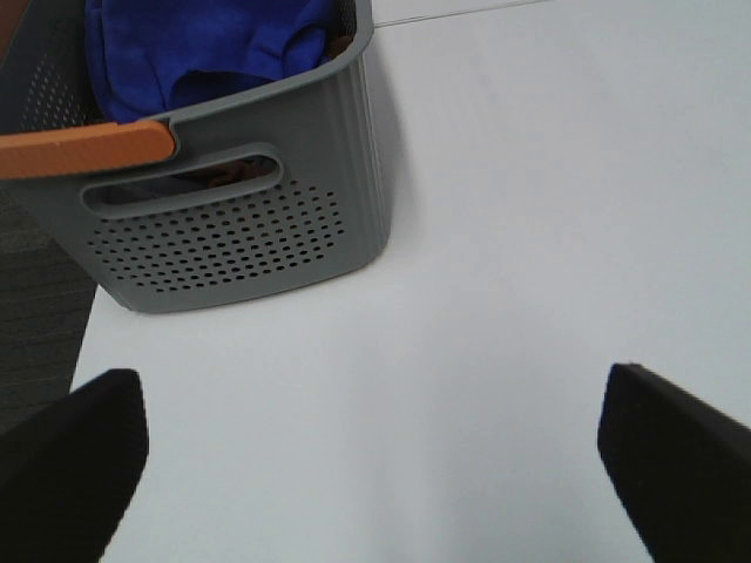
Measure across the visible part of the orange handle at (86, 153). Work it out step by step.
Physical size: about 2.6 cm
Opposite edges: (84, 126), (89, 173)
Size in the image = sqrt((89 - 84)^2 + (173 - 126)^2) = 47 px
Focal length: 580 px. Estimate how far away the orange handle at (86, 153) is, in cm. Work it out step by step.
Depth = focal length * physical size / size in the image = 580 * 2.6 / 47 = 32.1 cm
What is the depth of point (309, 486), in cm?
37.3
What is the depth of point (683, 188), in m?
0.480
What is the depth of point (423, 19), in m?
0.694
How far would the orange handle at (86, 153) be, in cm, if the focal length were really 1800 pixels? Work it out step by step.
Depth = focal length * physical size / size in the image = 1800 * 2.6 / 47 = 99.6 cm
